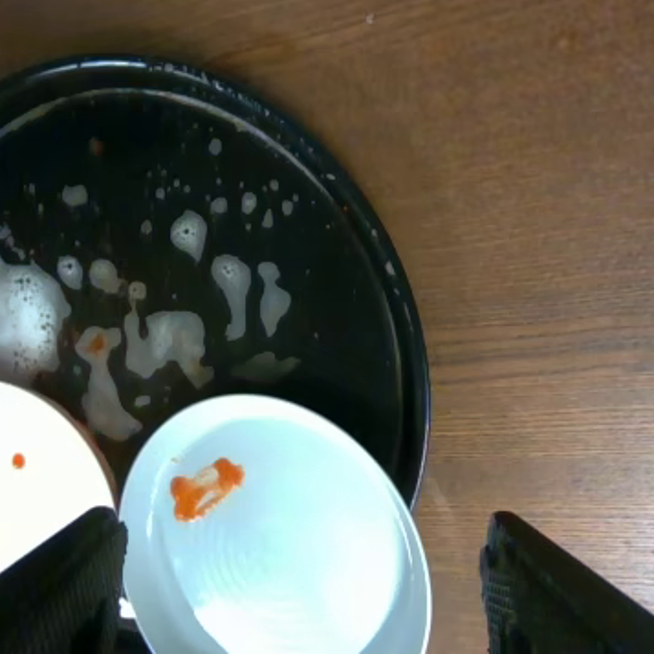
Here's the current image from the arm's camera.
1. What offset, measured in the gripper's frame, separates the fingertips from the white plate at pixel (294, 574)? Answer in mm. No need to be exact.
4 to the left, 196 down, 173 forward
